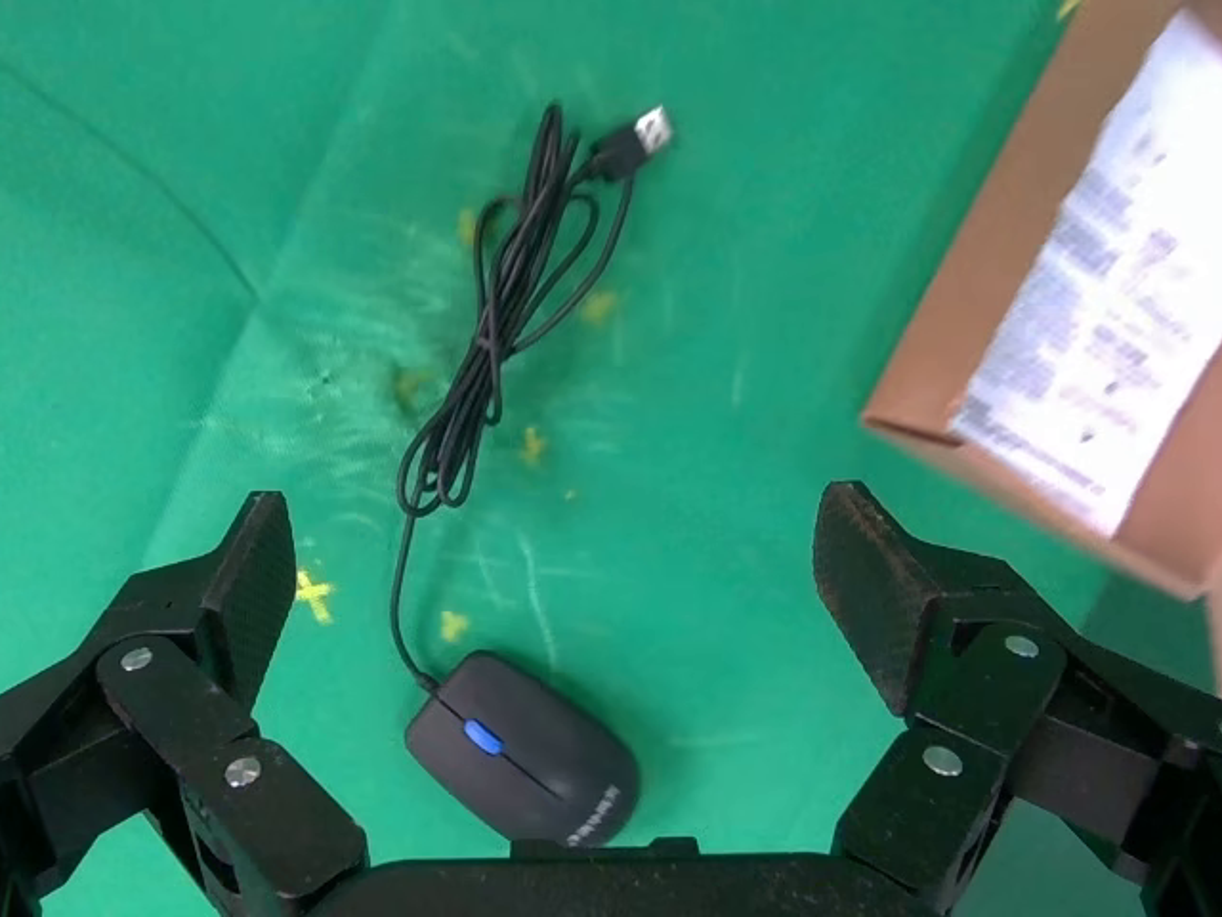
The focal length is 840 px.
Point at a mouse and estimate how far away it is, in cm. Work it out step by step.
Position in the image: (508, 744)
Endpoints: (433, 691), (619, 828)
Span in pixels = sqrt((619 - 433)^2 + (828 - 691)^2) = 231 px
Real span ≈ 9.6 cm
Distance = focal length * real span / span in pixels = 840 * 9.6 / 231 = 34.9 cm
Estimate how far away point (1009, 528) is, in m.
0.394
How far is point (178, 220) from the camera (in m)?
0.266
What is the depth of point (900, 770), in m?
0.080
